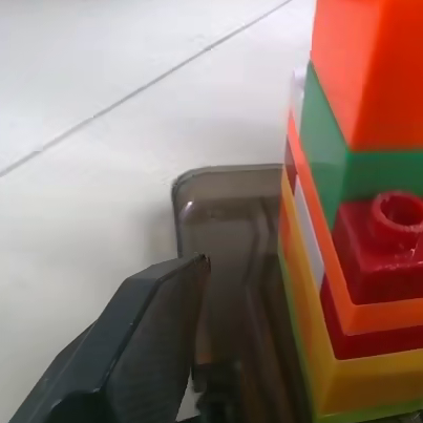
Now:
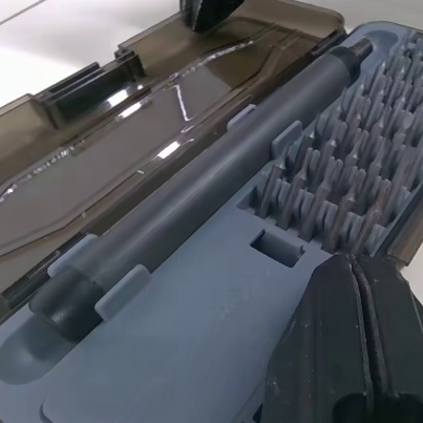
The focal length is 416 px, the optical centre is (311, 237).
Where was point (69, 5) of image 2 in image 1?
[209, 61]
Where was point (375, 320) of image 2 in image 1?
on the gripper
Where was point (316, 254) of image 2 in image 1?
out of view
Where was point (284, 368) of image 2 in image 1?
on the gripper
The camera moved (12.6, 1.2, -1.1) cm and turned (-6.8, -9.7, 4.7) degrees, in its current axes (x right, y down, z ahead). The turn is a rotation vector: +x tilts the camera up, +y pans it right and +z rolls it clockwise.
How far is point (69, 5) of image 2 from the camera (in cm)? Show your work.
In image 1: (209, 61)
Lens distortion: too large to triangulate
Estimated depth: about 26.6 cm
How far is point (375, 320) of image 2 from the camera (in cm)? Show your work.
In image 1: it moves with the camera, so can't triangulate
Estimated depth: about 6.7 cm
